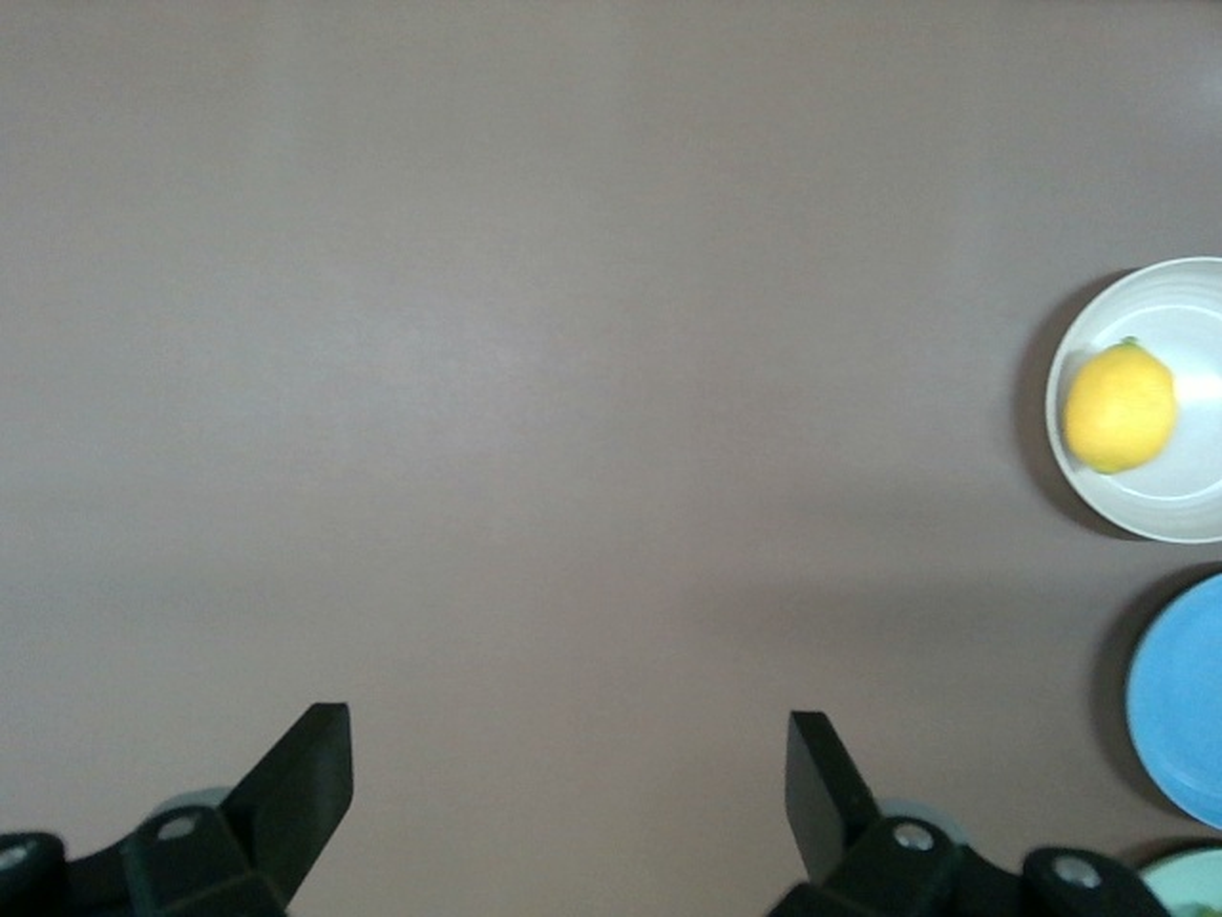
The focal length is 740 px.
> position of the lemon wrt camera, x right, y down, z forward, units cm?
(32.5, -3.7, 47.2)
